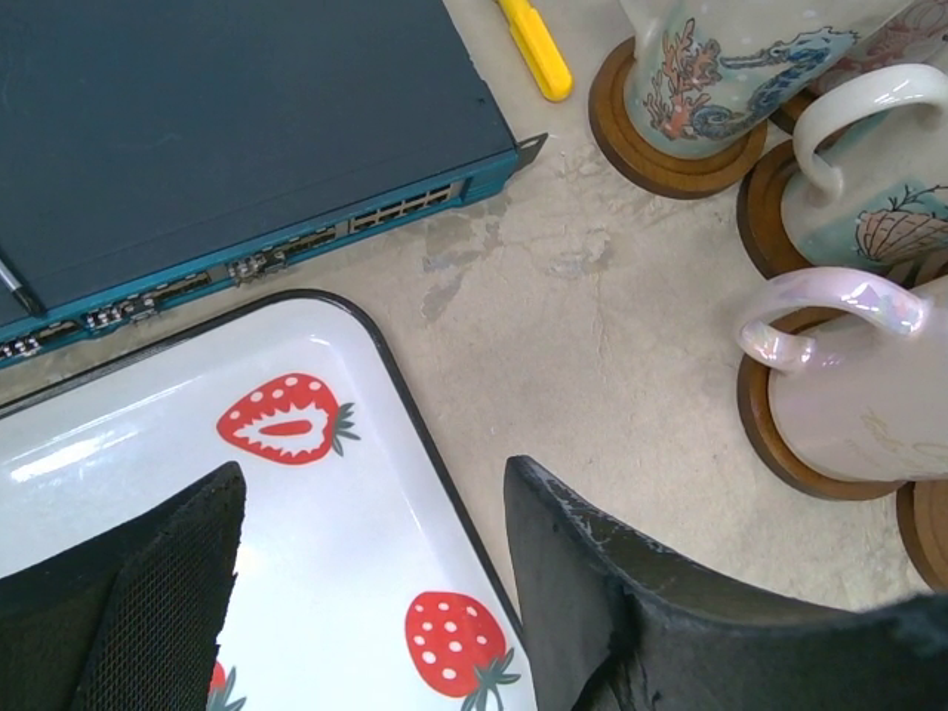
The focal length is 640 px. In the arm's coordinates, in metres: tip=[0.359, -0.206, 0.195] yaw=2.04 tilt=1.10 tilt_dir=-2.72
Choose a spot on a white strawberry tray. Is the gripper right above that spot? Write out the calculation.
White strawberry tray: at (369, 621)
Where the gripper would land: (359, 503)
Offset right in the image ≈ 0.006 m
Offset up in the image ≈ -0.055 m
Image right, in the arm's axes = (cos(yaw), sin(yaw)) = (cos(2.04), sin(2.04)) = (-0.452, 0.892)
Image up, in the arm's axes = (-sin(yaw), cos(yaw)) = (-0.892, -0.452)
Move = offset right × image right + offset up × image up = 0.006 × (-0.452, 0.892) + (-0.055) × (-0.892, -0.452) = (0.046, 0.030) m
New position = tip + move = (0.359, -0.206) + (0.046, 0.030) = (0.405, -0.176) m
Distance to move = √(0.046² + 0.030²) = 0.055 m
Lined up (within 0.02 m)? 0.055 ≥ 0.02, so no
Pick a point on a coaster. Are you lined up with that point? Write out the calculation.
Coaster: at (679, 178)
Where the gripper would land: (359, 503)
Offset right in the image ≈ 0.179 m
Offset up in the image ≈ 0.186 m
Image right, in the arm's axes = (cos(yaw), sin(yaw)) = (cos(2.04), sin(2.04)) = (-0.452, 0.892)
Image up, in the arm's axes = (-sin(yaw), cos(yaw)) = (-0.892, -0.452)
Move = offset right × image right + offset up × image up = 0.179 × (-0.452, 0.892) + 0.186 × (-0.892, -0.452) = (-0.247, 0.076) m
New position = tip + move = (0.359, -0.206) + (-0.247, 0.076) = (0.112, -0.130) m
Distance to move = √((-0.247)² + 0.076²) = 0.258 m
Lined up (within 0.02 m)? 0.258 ≥ 0.02, so no
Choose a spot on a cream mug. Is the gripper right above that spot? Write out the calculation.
Cream mug: at (902, 378)
Where the gripper would land: (359, 503)
Offset right in the image ≈ 0.212 m
Offset up in the image ≈ 0.047 m
Image right, in the arm's axes = (cos(yaw), sin(yaw)) = (cos(2.04), sin(2.04)) = (-0.452, 0.892)
Image up, in the arm's axes = (-sin(yaw), cos(yaw)) = (-0.892, -0.452)
Move = offset right × image right + offset up × image up = 0.212 × (-0.452, 0.892) + 0.047 × (-0.892, -0.452) = (-0.138, 0.168) m
New position = tip + move = (0.359, -0.206) + (-0.138, 0.168) = (0.221, -0.038) m
Distance to move = √((-0.138)² + 0.168²) = 0.217 m
Lined up (within 0.02 m)? 0.217 ≥ 0.02, so no
